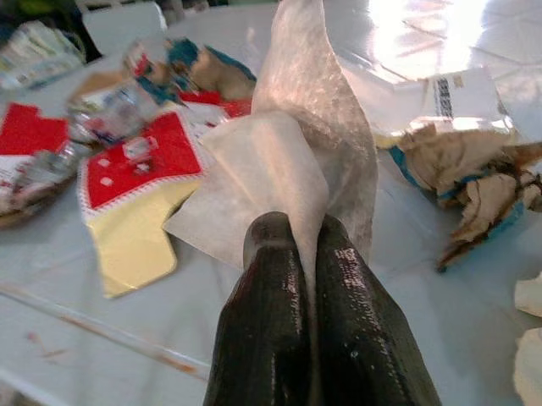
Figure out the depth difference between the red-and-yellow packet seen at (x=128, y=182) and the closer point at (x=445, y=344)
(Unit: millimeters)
It's 87 millimetres farther away.
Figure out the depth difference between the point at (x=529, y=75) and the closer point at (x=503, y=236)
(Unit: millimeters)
It's 137 millimetres farther away.
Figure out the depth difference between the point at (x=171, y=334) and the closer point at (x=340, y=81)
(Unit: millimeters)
It's 48 millimetres farther away.
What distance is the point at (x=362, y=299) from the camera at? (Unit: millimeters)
Roughly 62 millimetres from the viewpoint.
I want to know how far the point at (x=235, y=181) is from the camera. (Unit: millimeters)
128 millimetres, roughly.
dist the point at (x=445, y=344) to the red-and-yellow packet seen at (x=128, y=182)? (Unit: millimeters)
Estimated: 189 millimetres.
